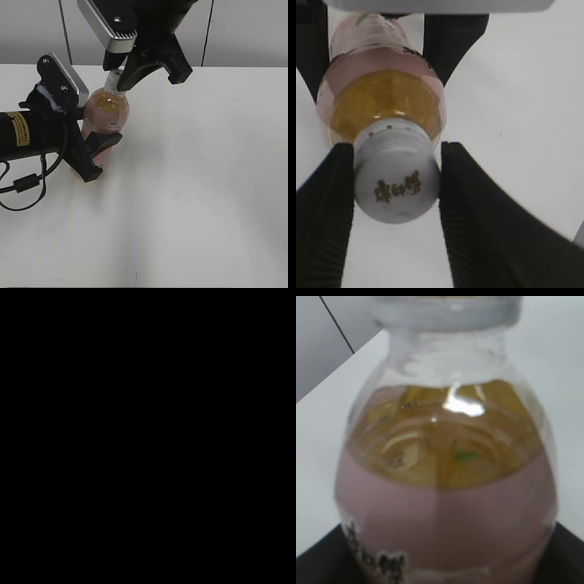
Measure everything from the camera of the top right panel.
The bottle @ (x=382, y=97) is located 0.028 meters from the end effector's fingertips.
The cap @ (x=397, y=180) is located 0.009 meters from the end effector's fingertips.
